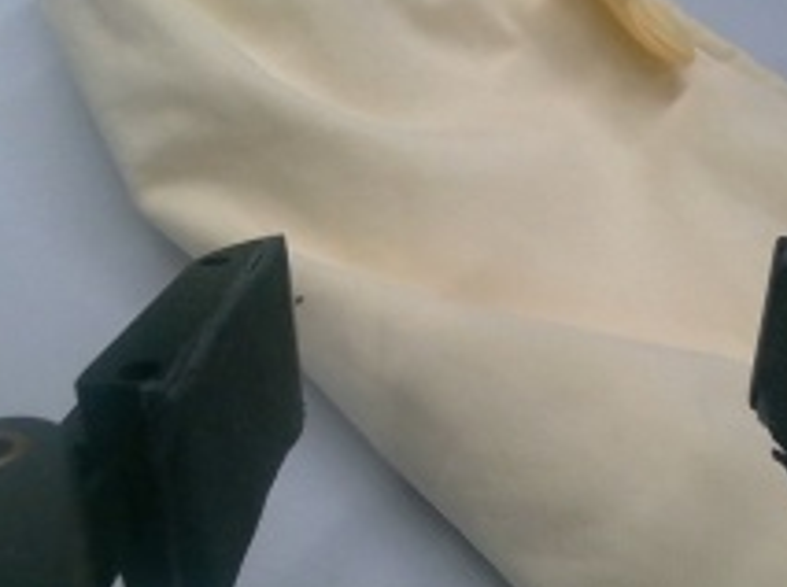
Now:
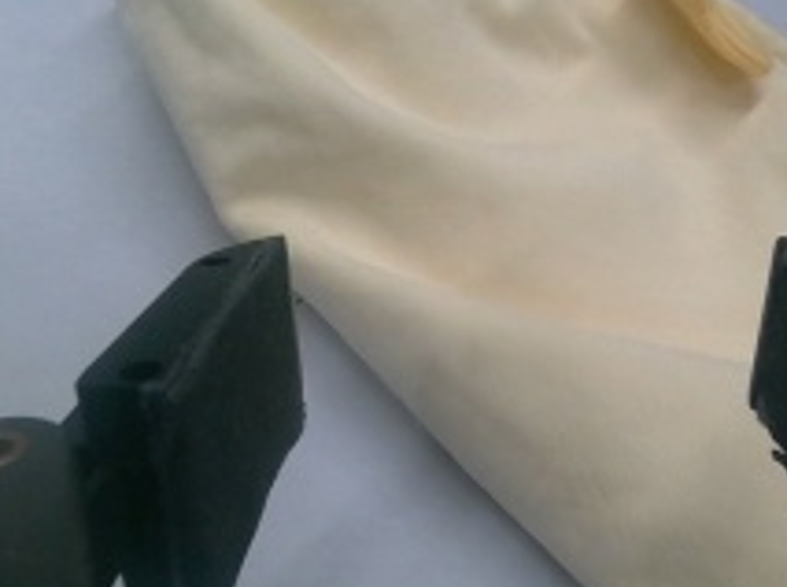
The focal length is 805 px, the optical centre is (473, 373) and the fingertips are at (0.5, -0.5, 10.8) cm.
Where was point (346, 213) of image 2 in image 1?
[263, 199]
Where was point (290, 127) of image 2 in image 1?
[202, 112]
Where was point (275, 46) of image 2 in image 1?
[188, 31]
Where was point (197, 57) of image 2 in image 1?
[110, 42]
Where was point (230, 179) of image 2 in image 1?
[145, 164]
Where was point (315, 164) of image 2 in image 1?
[229, 149]
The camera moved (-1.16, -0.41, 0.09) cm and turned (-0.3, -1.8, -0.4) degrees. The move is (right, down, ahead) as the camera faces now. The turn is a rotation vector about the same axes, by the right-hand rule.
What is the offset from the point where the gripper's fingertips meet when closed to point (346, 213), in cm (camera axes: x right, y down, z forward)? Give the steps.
Match in image 1: (263, 199)
Lens distortion: small
Corrected for the turn = (263, 199) rotated by (0.3, 1.8, 0.4) degrees = (291, 195)
Disparity in x = 291 - 346 = -55 px
Pixels from centre = 291 - 473 = -182 px
Depth = (focal length * move right - pixels from centre * move ahead) / disparity = (805 * (-1.16) - (-182) * 0.09) / (-55) = (-933.8 - (-16.38)) / (-55) = -917.42 / (-55) = 16.7 cm
Right of the camera = (x - centre x) * depth / focal length = (346 - 473) * 16.7 / 805 = -2.6 cm
Down from the camera = (y - centre y) * depth / focal length = (213 - 373) * 16.7 / 805 = -3.3 cm
From the fingertips = (right, down, depth) - fingertips = (-2.6, -3.3, 16.7) - (0.5, -0.5, 10.8) = (-3.1, -2.8, 5.9) cm
Is that point where the fingertips would close? no
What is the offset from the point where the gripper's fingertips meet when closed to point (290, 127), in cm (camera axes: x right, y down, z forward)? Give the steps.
Match in image 1: (202, 112)
Lens distortion: small
Corrected for the turn = (202, 112) rotated by (0.3, 1.8, 0.4) degrees = (231, 108)
Disparity in x = 231 - 290 = -59 px
Pixels from centre = 231 - 473 = -242 px
Depth = (focal length * move right - pixels from centre * move ahead) / disparity = (805 * (-1.16) - (-242) * 0.09) / (-59) = (-933.8 - (-21.78)) / (-59) = -912.02 / (-59) = 15.5 cm
Right of the camera = (x - centre x) * depth / focal length = (290 - 473) * 15.5 / 805 = -3.5 cm
Down from the camera = (y - centre y) * depth / focal length = (127 - 373) * 15.5 / 805 = -4.7 cm
From the fingertips = (right, down, depth) - fingertips = (-3.5, -4.7, 15.5) - (0.5, -0.5, 10.8) = (-4.0, -4.2, 4.7) cm
Is that point where the fingertips would close? no
